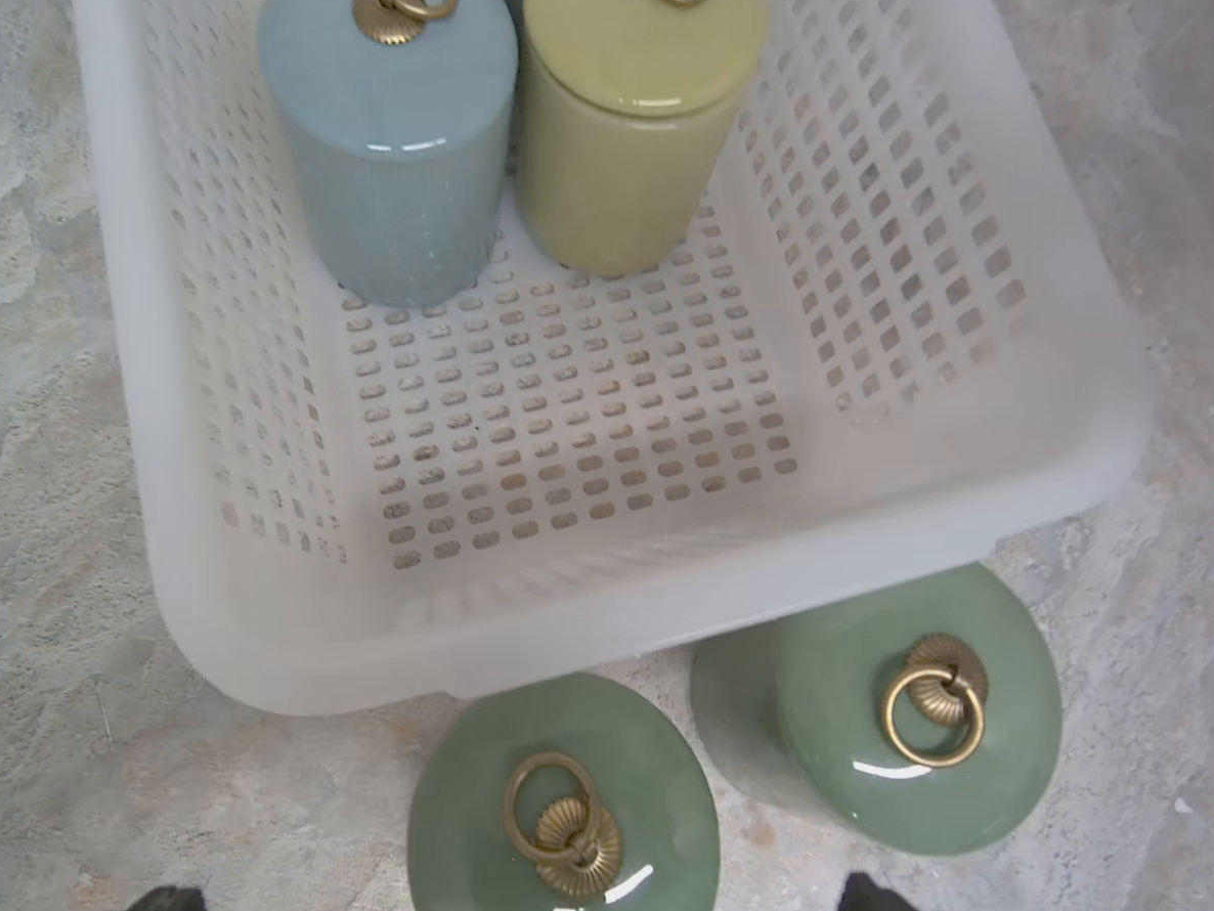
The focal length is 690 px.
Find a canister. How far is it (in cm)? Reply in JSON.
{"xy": [385, 29], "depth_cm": 20.2}
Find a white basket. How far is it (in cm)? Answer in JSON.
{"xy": [528, 481], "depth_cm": 27.3}
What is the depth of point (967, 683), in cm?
17.0
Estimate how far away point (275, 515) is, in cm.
20.2
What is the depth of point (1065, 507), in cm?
17.3
